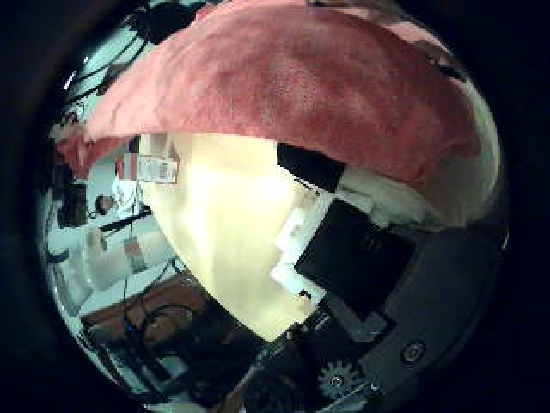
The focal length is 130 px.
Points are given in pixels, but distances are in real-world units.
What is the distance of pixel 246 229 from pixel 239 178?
0.145 ft

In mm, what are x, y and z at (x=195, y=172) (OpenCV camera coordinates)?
(-90, -36, 139)

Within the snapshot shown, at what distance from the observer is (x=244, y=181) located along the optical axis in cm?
10.1

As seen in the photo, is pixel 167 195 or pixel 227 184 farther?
pixel 167 195

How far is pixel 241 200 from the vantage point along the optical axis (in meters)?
0.107

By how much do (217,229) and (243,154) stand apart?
3.31 inches

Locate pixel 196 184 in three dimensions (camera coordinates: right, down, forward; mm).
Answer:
(-88, -22, 141)

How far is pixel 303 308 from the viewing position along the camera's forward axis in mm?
94

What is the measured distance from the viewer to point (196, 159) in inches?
5.25

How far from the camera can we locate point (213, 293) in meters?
0.180

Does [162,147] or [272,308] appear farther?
[162,147]

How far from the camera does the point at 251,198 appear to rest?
101mm

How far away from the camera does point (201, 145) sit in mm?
125

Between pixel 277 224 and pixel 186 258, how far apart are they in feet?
0.743

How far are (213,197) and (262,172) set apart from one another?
0.209 ft

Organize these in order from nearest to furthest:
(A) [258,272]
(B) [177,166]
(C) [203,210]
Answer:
1. (A) [258,272]
2. (C) [203,210]
3. (B) [177,166]

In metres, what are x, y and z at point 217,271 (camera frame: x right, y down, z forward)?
(-0.071, 0.090, 0.153)

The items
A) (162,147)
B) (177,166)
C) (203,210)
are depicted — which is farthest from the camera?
(162,147)

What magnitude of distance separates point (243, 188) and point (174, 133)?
17.7 cm

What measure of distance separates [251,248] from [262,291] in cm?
5.0

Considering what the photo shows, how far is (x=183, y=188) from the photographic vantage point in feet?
0.536

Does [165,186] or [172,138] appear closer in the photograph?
[172,138]

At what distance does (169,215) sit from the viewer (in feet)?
0.723
